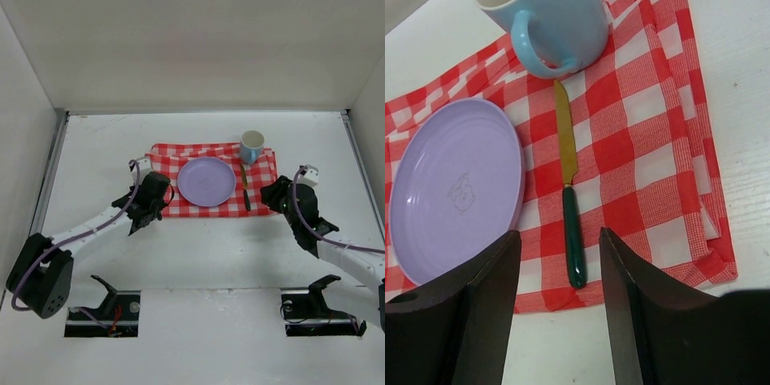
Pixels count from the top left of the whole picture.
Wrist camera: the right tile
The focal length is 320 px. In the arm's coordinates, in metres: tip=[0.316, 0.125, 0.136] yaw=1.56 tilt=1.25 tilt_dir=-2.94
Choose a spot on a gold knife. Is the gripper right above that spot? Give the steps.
Gold knife: at (569, 217)
Where the gripper would land: (641, 257)
Error right in the image ≈ -0.051 m
Error up in the image ≈ 0.033 m
Image right, in the arm's axes = (cos(yaw), sin(yaw)) = (cos(1.56), sin(1.56)) = (0.011, 1.000)
Image up, in the arm's axes = (-sin(yaw), cos(yaw)) = (-1.000, 0.011)
Move = error right * image right + error up * image up = -0.051 * (0.011, 1.000) + 0.033 * (-1.000, 0.011) = (-0.034, -0.051) m
New position = tip + move = (0.316, 0.125) + (-0.034, -0.051) = (0.282, 0.074) m
Length of the move = sqrt((-0.034)^2 + (-0.051)^2) = 0.061 m
Lined up (within 0.02 m)? 0.061 >= 0.02, so no
